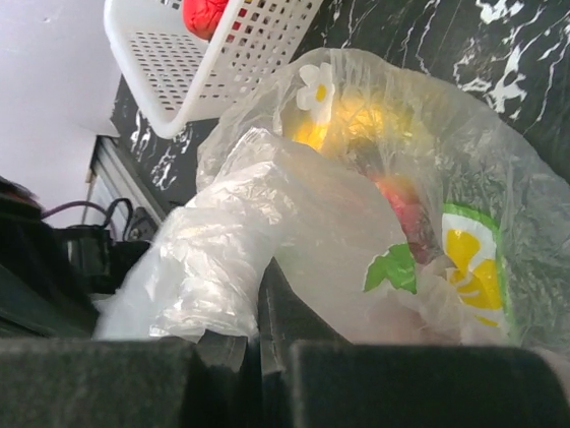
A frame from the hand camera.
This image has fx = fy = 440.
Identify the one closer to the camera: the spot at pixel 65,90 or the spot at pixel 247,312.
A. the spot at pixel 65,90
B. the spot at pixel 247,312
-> B. the spot at pixel 247,312
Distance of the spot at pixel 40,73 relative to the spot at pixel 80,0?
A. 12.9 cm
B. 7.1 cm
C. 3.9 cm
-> A. 12.9 cm
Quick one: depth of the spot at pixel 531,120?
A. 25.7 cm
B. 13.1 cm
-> A. 25.7 cm
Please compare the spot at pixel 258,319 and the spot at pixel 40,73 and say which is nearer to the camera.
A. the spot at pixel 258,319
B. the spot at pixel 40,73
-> A. the spot at pixel 258,319
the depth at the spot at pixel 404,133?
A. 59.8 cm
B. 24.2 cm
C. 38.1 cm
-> B. 24.2 cm
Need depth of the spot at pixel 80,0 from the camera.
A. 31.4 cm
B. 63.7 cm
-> B. 63.7 cm
